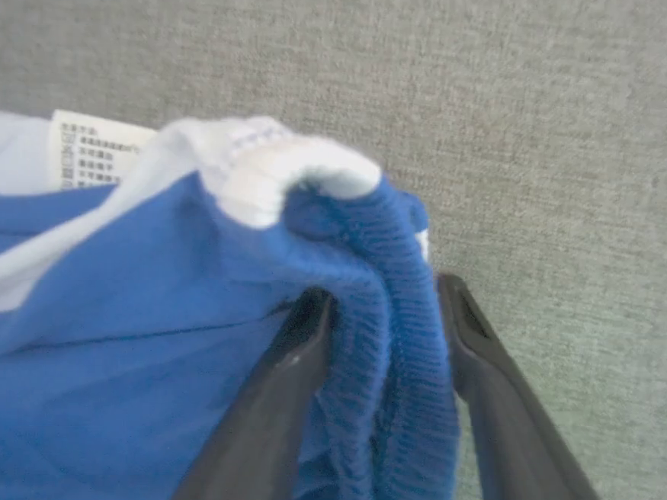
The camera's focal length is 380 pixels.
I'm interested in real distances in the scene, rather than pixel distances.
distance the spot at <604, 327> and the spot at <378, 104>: 78 millimetres
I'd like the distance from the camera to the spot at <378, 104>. 92 millimetres
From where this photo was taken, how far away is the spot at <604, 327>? 85 millimetres
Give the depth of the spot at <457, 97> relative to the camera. 88 millimetres
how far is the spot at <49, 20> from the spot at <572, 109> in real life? 141 millimetres
